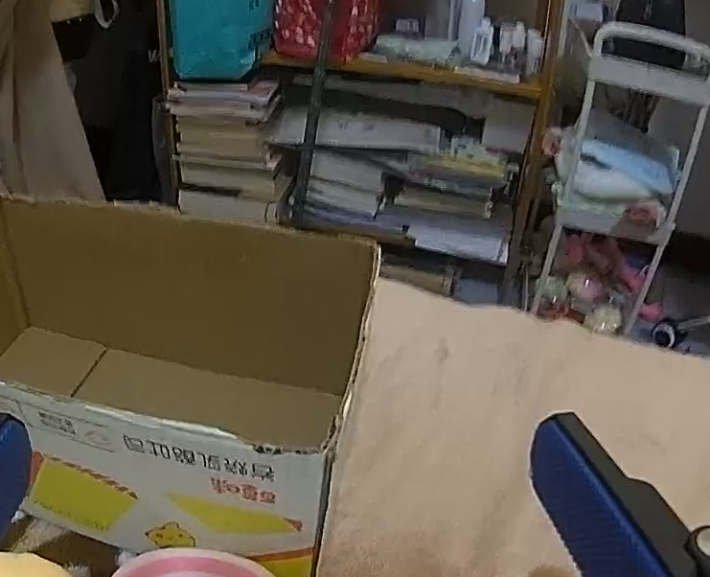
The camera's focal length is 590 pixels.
Operator: The spot at pixel (32, 295) is less than 60 cm from camera, true? True or false?
Robot: true
Operator: So how far away from us is the spot at pixel (263, 103) in this picture?
Robot: Its depth is about 99 cm.
Operator: Is the spot at pixel (227, 150) farther from the camera than the spot at pixel (332, 565)? True or false?
Robot: true
Operator: i need the depth for the spot at pixel (95, 145)
Robot: 112 cm from the camera.
Operator: Is the spot at pixel (109, 458) more than 39 cm from where the picture was taken? True or false?
Robot: false
